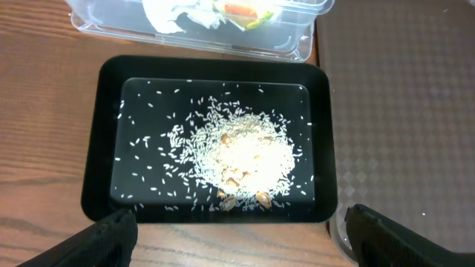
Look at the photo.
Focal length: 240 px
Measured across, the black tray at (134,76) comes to 193 millimeters.
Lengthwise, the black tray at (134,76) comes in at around 277 millimeters.
